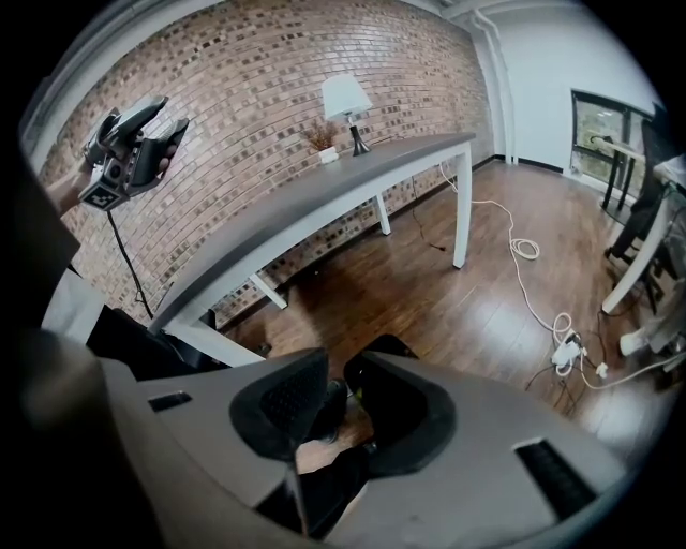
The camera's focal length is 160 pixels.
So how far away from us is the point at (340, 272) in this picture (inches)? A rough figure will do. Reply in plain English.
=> I'd say 50 in.
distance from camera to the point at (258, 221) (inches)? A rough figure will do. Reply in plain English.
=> Estimated at 13 in.
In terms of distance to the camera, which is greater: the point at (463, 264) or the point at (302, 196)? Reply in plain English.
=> The point at (463, 264) sits farther back.
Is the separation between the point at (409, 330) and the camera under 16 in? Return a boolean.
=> false
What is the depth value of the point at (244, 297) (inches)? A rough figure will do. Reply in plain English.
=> The camera is 48 in from the point at (244, 297).
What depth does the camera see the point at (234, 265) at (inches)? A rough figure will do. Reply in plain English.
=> Somewhere near 11 in.
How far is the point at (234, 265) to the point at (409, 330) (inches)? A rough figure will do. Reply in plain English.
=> About 32 in.
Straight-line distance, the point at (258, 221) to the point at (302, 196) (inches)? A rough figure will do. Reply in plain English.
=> It comes to 5 in.
